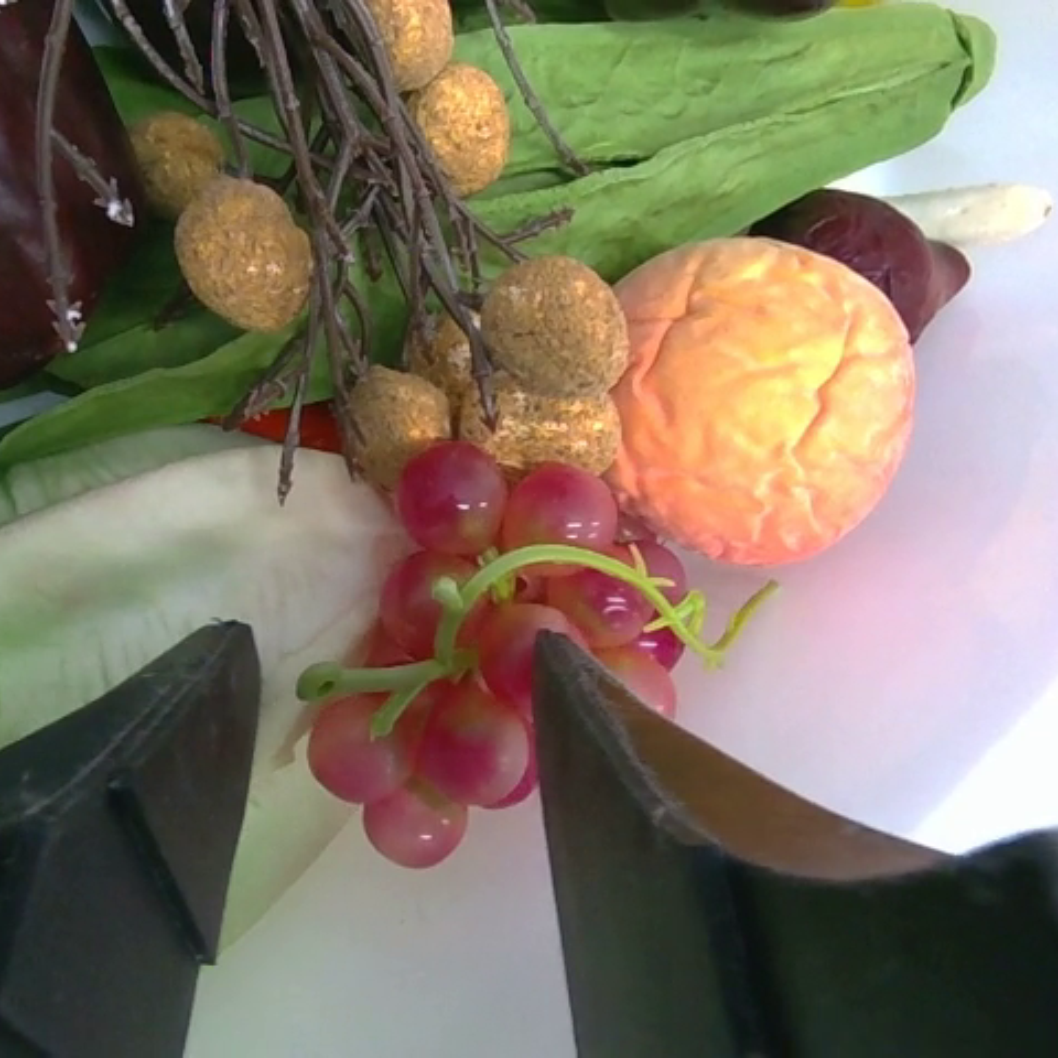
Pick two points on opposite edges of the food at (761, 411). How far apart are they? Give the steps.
Actual size ≈ 5.9 cm
Edge pixels: (756, 563), (768, 242)
Size in pixels = √((768 - 756)² + (563 - 242)²) = 321 px
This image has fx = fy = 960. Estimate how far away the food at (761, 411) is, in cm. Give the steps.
Distance from the camera = focal length × actual size / size in pixels = 960 × 5.9 / 321 = 17.6 cm
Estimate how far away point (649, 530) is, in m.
0.178
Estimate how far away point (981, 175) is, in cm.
24.6
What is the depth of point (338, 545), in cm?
16.2
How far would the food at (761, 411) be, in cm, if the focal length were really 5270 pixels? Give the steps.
Distance from the camera = focal length × actual size / size in pixels = 5270 × 5.9 / 321 = 96.9 cm
